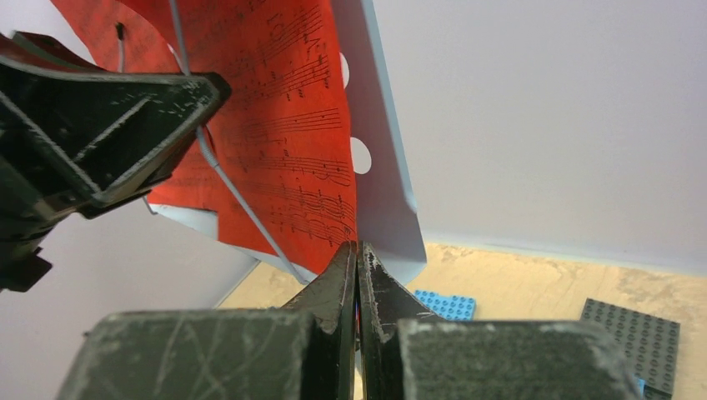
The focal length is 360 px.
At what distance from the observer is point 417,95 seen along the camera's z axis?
733 mm

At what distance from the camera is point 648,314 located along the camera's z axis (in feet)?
1.91

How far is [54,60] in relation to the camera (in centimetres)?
18.6

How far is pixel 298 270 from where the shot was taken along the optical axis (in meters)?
0.21

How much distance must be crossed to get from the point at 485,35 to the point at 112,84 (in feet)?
1.93

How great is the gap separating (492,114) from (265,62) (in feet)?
1.96

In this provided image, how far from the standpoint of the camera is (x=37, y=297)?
674 mm

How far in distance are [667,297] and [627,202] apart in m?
0.17

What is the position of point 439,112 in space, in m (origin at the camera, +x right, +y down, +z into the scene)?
(0.160, -0.186, 0.731)

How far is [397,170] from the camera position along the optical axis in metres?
0.16

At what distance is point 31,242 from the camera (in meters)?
0.22

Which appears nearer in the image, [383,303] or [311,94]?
[383,303]

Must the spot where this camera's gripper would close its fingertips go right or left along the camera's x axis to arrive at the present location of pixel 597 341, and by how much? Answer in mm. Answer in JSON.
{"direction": "right", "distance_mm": 24}

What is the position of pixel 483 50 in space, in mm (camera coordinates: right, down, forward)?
(212, -267, 620)

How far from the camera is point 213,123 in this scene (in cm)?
24.4

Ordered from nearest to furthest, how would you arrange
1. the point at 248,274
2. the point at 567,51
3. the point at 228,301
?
the point at 567,51 < the point at 228,301 < the point at 248,274

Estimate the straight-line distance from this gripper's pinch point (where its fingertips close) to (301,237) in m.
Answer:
0.05

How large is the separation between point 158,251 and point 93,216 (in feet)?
2.48

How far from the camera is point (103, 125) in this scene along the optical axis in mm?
179

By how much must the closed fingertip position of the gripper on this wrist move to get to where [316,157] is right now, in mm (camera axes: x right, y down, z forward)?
(-17, -47, 10)

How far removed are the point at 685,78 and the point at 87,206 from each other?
709 mm

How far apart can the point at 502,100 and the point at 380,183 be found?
57.2 centimetres

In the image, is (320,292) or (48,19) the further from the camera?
(48,19)

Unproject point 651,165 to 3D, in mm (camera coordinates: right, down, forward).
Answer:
(486, -66, 596)

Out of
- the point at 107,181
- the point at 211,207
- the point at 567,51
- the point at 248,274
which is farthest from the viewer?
the point at 248,274

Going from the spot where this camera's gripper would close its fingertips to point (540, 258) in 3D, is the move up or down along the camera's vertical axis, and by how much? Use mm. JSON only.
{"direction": "down", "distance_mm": 88}

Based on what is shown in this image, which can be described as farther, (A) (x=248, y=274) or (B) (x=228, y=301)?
(A) (x=248, y=274)
